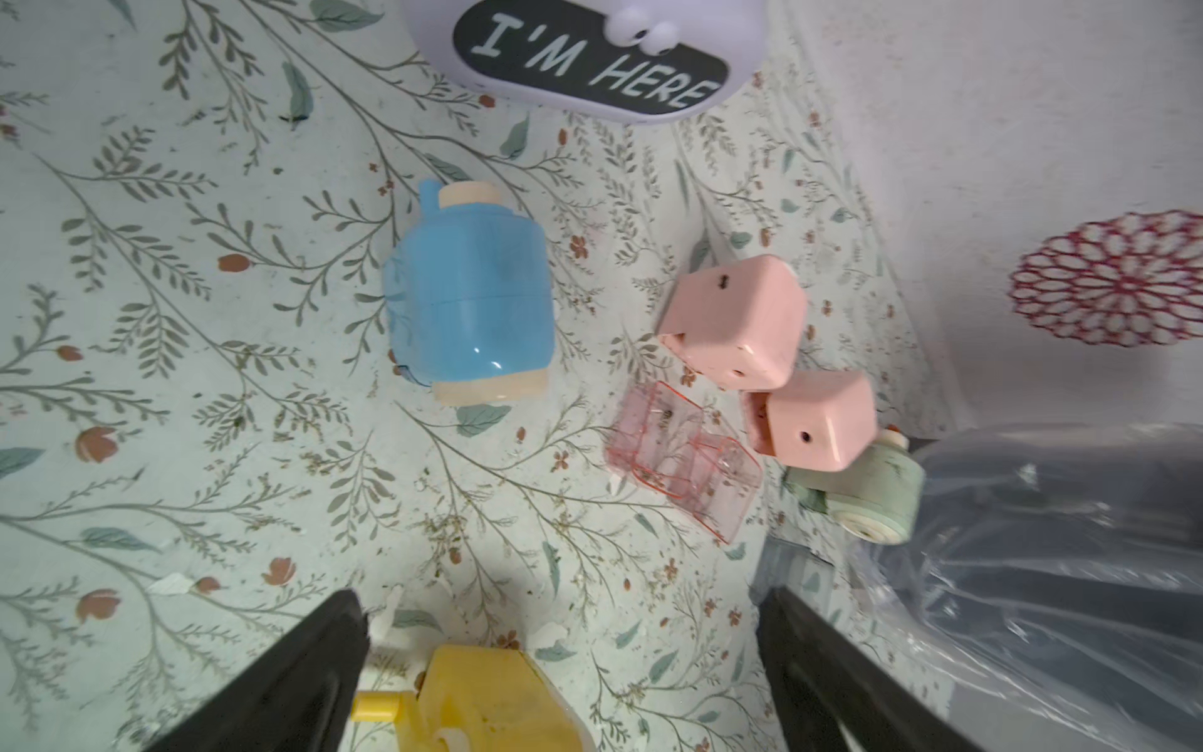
(1) Is the gripped pink sharpener at (733, 319) more than 0.1 metres wide, edge to edge? Yes or no?
Solution: no
